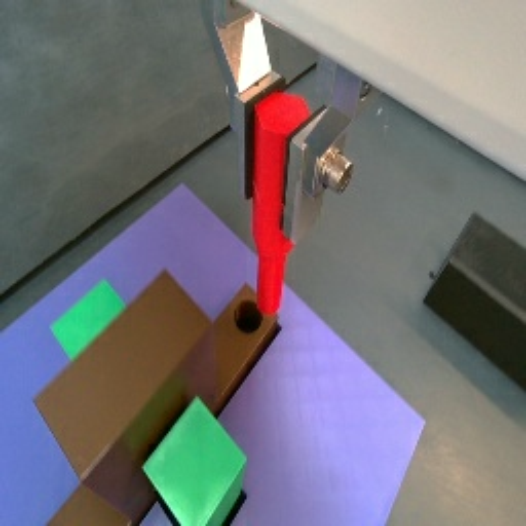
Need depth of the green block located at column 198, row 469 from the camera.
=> Maybe 129mm.
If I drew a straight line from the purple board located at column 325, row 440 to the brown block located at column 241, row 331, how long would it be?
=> I get 71mm.
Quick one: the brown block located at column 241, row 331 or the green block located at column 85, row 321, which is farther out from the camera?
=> The brown block is more distant.
